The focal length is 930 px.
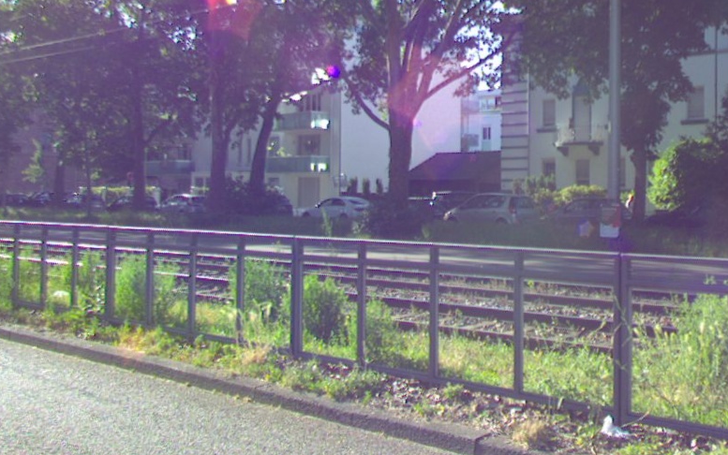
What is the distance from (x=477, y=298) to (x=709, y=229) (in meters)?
11.9

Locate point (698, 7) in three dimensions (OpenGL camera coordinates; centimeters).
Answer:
(1035, 663, -2747)

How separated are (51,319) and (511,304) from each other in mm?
5608

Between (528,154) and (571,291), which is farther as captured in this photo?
(528,154)

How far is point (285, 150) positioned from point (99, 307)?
5903 centimetres

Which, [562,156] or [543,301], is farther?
[562,156]

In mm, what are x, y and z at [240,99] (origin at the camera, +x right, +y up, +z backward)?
(-4902, 5119, -39119)

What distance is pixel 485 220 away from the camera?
1327 inches

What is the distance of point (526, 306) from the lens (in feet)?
39.2

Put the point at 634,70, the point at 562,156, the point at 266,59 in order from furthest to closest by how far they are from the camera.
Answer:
1. the point at 562,156
2. the point at 266,59
3. the point at 634,70

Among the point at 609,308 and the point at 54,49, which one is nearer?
the point at 609,308

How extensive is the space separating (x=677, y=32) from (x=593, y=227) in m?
7.31

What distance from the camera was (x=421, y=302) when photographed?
39.9ft

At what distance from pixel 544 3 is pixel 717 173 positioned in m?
10.2

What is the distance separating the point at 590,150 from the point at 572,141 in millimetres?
1241

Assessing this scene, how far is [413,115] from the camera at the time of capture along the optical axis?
1166 inches

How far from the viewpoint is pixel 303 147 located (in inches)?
2636

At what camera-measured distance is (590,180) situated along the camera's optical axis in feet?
158

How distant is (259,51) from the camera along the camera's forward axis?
1576 inches

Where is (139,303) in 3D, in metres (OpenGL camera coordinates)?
(-2.06, -0.68, -9.25)

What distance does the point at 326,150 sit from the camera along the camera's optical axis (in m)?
64.7

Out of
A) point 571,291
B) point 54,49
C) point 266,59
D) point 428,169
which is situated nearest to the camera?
point 571,291

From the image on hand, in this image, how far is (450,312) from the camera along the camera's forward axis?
11571mm
